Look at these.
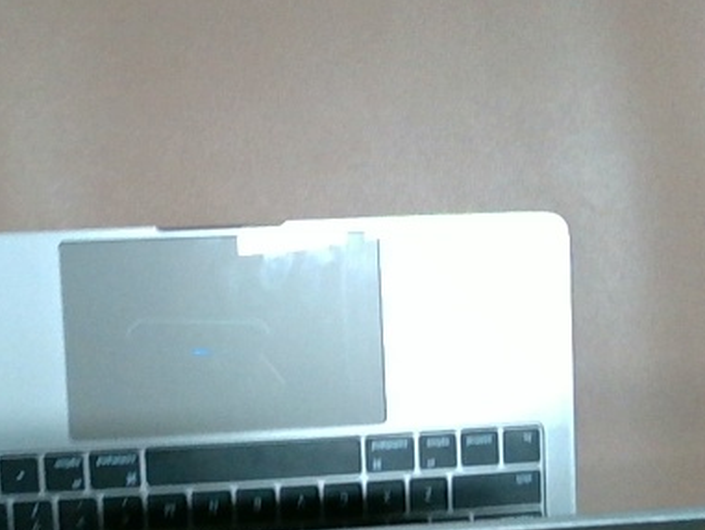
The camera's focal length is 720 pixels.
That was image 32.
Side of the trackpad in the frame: left.
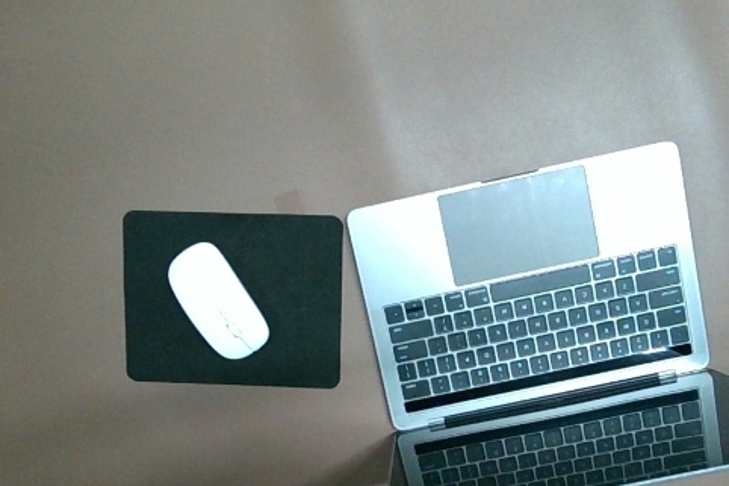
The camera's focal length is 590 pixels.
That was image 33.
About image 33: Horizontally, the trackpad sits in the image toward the right.
